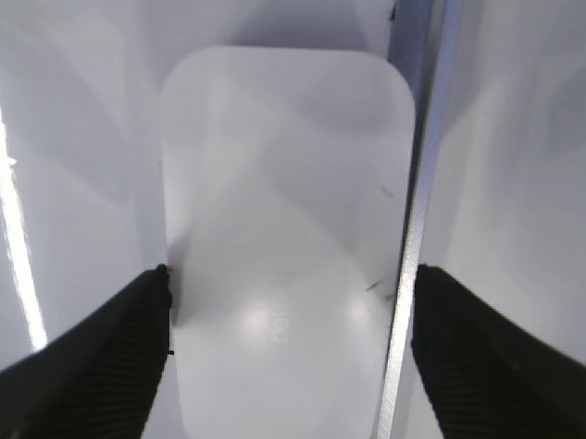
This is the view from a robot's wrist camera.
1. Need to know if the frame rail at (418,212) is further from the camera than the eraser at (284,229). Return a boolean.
True
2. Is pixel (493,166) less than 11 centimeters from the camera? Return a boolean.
False
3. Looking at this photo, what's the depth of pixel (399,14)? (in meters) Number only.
0.120
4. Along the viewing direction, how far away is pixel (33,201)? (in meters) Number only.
0.142
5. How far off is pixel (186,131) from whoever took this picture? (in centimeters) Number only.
10.1
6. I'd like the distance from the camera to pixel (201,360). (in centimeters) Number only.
12.5
